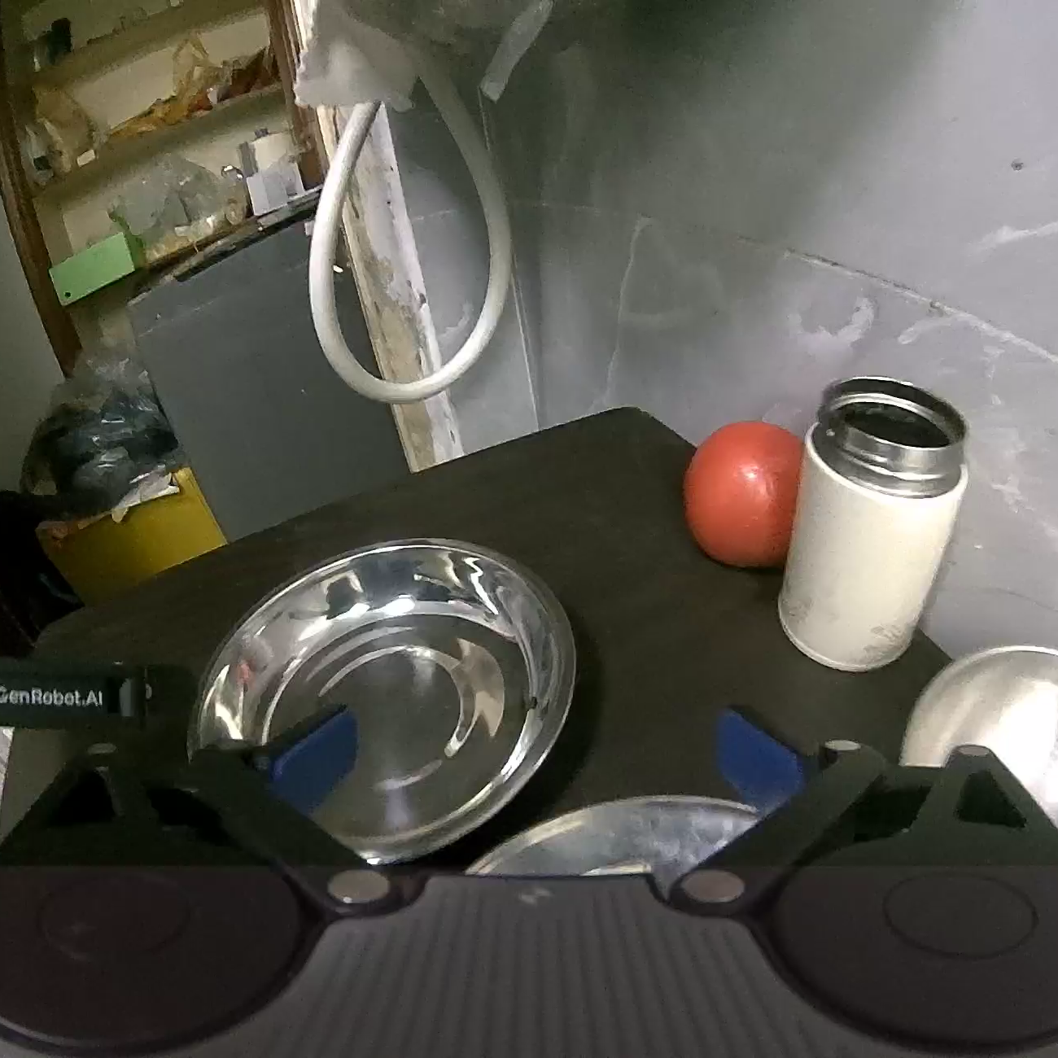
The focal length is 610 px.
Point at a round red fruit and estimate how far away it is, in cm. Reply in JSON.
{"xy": [745, 505], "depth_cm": 24.6}
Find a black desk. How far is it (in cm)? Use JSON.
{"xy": [611, 522], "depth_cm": 32.8}
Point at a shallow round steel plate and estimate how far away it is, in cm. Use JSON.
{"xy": [387, 697], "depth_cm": 25.2}
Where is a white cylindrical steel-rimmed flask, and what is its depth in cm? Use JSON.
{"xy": [872, 538], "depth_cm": 18.4}
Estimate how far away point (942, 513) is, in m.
0.17
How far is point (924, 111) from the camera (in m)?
0.13
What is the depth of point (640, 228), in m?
0.33
